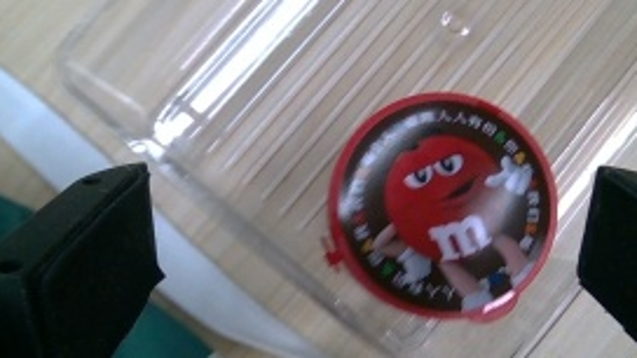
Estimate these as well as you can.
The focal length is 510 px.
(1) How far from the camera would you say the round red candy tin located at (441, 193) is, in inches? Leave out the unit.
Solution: 5.6
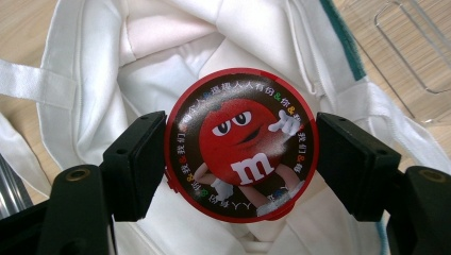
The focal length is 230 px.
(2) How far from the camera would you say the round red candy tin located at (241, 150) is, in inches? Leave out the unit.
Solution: 3.4
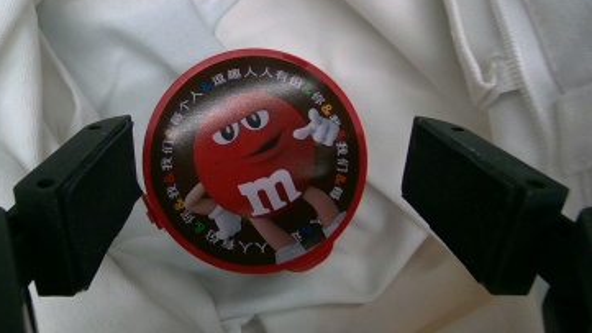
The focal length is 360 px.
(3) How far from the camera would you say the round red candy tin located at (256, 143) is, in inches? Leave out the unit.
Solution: 3.5
